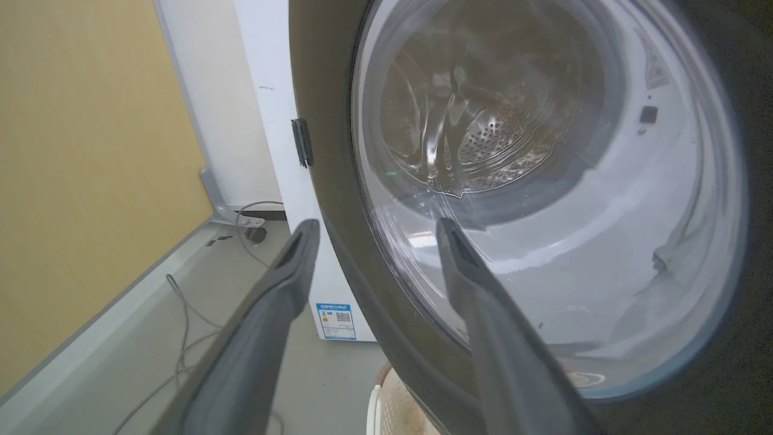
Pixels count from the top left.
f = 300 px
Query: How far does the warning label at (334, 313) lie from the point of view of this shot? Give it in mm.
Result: about 577 millimeters
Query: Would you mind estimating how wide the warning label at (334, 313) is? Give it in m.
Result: about 0.066 meters
